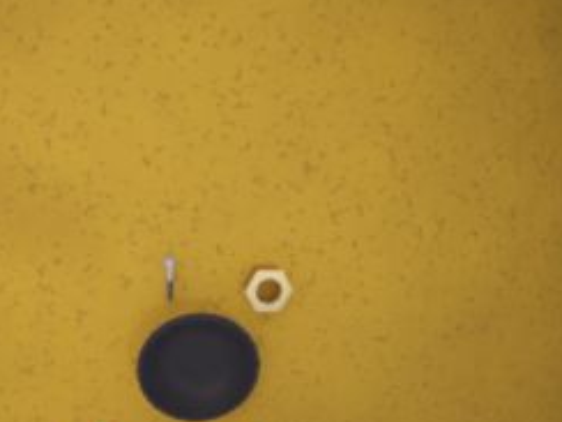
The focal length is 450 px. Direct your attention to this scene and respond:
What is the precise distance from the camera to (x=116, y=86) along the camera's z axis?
9.50 inches

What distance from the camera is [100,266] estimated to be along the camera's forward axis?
25.1cm

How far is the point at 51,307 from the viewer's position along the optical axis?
24.6 cm

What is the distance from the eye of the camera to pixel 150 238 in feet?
0.846

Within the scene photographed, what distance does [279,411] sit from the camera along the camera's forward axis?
29.7 centimetres

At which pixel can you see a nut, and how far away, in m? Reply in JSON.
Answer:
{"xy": [275, 296], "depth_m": 0.276}

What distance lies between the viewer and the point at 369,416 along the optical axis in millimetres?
319

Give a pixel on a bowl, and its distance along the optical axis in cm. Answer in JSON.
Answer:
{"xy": [199, 367], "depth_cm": 27.2}

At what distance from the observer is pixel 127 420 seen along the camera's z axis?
10.58 inches

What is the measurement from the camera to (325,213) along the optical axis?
0.935 ft
